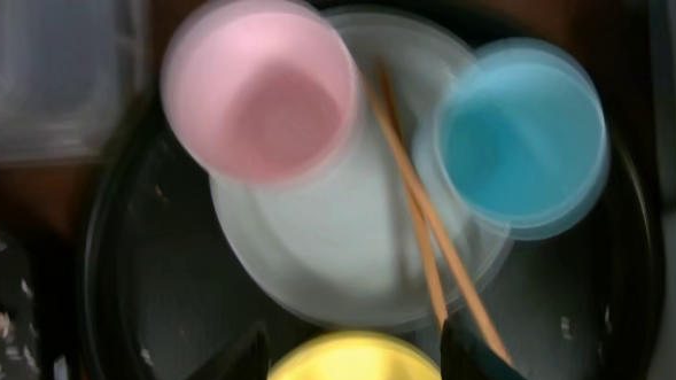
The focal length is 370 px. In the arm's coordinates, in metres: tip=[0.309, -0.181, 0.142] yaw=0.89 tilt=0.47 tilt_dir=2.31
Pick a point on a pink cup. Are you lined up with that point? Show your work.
Pink cup: pixel (223, 67)
Spot straight below the gripper: (338, 260)
Offset right in the picture ≈ -0.054 m
Offset up in the picture ≈ 0.097 m
Picture right, in the arm's axes = (cos(yaw), sin(yaw)) = (cos(0.89), sin(0.89)) = (0.629, 0.777)
Picture up, in the arm's axes = (-sin(yaw), cos(yaw)) = (-0.777, 0.629)
Move = offset right * picture right + offset up * picture up = -0.054 * (0.629, 0.777) + 0.097 * (-0.777, 0.629) = (-0.109, 0.019) m
Target = tip + move = (0.309, -0.181) + (-0.109, 0.019) = (0.200, -0.162) m
Distance to move = sqrt((-0.109)^2 + 0.019^2) = 0.111 m
Lined up (within 0.02 m)? 0.111 >= 0.02, so no
